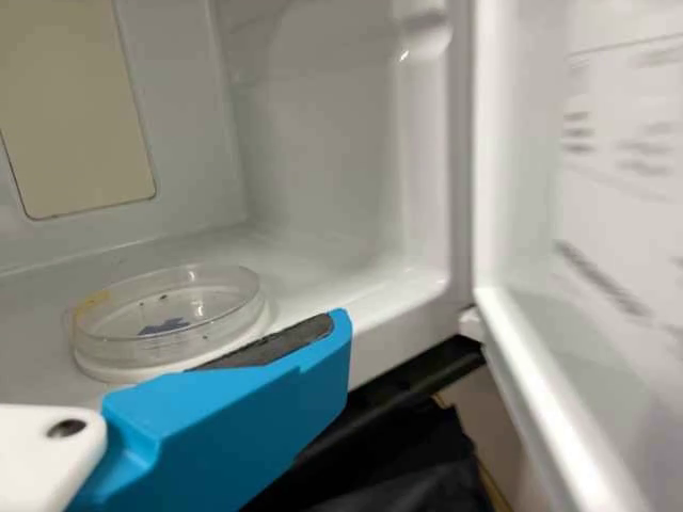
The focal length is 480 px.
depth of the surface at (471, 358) 25.0 centimeters.
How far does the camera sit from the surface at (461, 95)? 21.6 centimeters.
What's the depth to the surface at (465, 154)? 22.4 centimeters.
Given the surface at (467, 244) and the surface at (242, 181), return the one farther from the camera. The surface at (242, 181).
